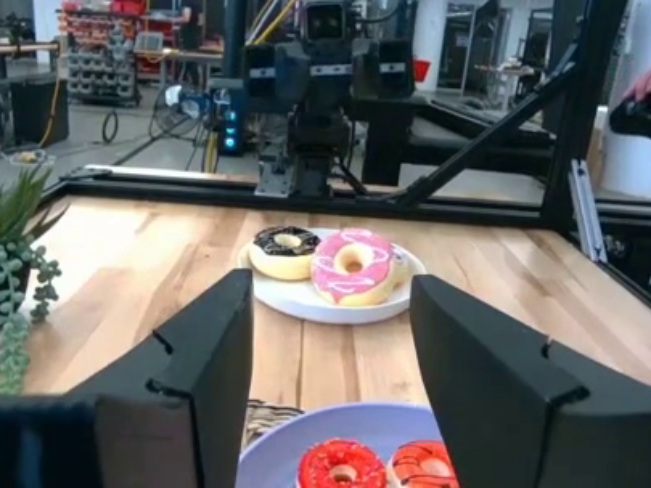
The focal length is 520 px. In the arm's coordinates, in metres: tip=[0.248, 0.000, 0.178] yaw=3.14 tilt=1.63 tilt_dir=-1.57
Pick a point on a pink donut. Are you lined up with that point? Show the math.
Pink donut: at (352, 264)
Spot straight below the gripper: below the image
Error right in the image ≈ 0.061 m
Error up in the image ≈ 0.402 m
Image right, in the arm's axes = (cos(yaw), sin(yaw)) = (cos(3.14), sin(3.14)) = (-1.000, 0.002)
Image up, in the arm's axes = (-sin(yaw), cos(yaw)) = (-0.002, -1.000)
Move = error right * image right + error up * image up = 0.061 * (-1.000, 0.002) + 0.402 * (-0.002, -1.000) = (-0.062, -0.402) m
New position = tip + move = (0.248, 0.000) + (-0.062, -0.402) = (0.186, -0.402) m
Distance to move = sqrt((-0.062)^2 + (-0.402)^2) = 0.407 m
Lined up (within 0.02 m)? 0.407 >= 0.02, so no
